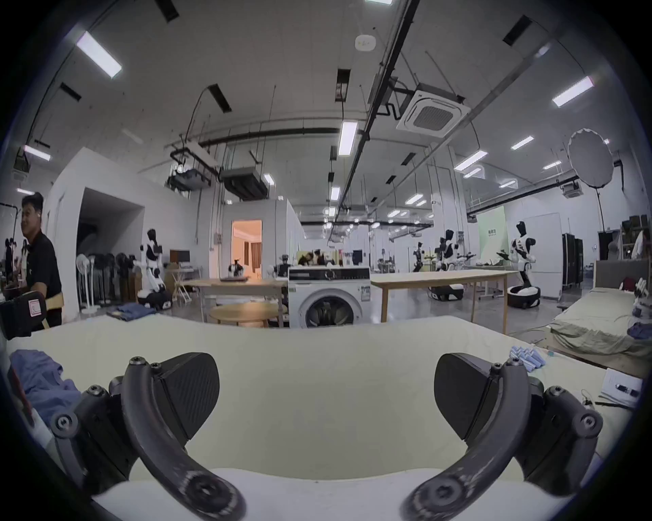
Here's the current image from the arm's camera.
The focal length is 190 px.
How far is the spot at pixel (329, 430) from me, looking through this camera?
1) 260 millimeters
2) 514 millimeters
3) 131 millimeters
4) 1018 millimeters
1
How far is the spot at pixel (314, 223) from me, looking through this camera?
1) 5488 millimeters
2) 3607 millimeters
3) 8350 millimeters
3
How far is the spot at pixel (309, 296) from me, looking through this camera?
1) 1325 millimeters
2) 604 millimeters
1
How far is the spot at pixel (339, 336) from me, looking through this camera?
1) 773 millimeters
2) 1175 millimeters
1
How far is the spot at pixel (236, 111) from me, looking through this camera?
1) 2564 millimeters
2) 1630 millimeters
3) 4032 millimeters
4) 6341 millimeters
3
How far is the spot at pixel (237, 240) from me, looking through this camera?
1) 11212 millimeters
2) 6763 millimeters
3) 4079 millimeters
2
